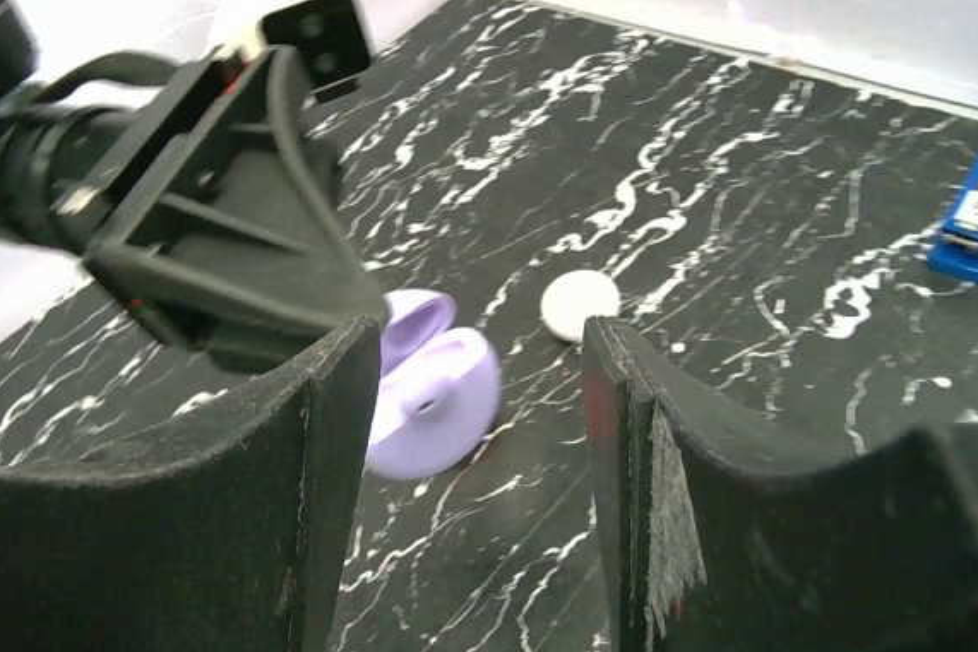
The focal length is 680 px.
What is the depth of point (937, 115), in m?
0.460
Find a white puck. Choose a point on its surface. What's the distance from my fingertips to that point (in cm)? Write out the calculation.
Where the fingertips would meet: pixel (480, 327), depth ≈ 14.9 cm
White puck: pixel (581, 295), depth ≈ 43.1 cm
Forward = object depth - fingertip depth = 43.1 - 14.9 = 28.2 cm
Right of the fingertips ≈ 4.9 cm
Down from the fingertips ≈ 1.1 cm
Total distance = √(forward² + right² + down²) = √(28.2² + 4.9² + 1.1²) = 28.6 cm
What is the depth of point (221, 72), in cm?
24.1
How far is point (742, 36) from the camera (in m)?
0.576
